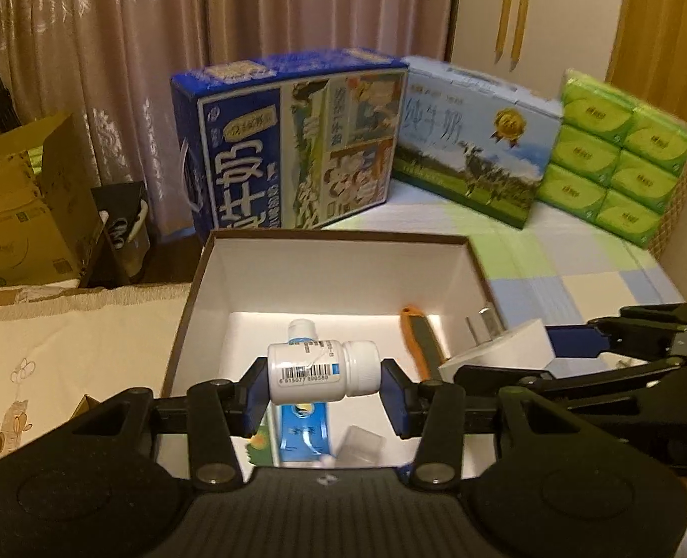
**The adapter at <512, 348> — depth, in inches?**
6.9in.

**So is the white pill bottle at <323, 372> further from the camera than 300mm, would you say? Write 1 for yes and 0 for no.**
0

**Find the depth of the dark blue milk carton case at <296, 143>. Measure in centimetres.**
39.8cm.

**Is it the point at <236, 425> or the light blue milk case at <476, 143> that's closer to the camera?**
The point at <236, 425>.

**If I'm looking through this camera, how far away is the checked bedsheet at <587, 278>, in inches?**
19.4in.

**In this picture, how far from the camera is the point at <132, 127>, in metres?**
1.240m.

